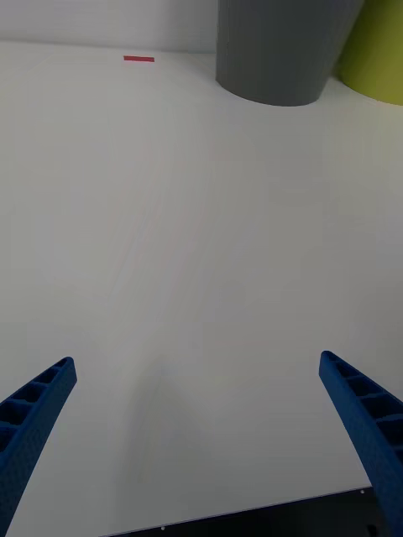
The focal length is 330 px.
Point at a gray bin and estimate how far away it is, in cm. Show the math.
Position in the image: (280, 53)
Edge pixels: (217, 52), (340, 52)
Size in pixels = 340 - 217 = 123 px
True size ≈ 15.7 cm
Distance = focal length · true size / size in pixels = 330 · 15.7 / 123 = 42.1 cm
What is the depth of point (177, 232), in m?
0.27
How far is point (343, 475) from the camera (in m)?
0.17
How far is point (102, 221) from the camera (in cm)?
26.7
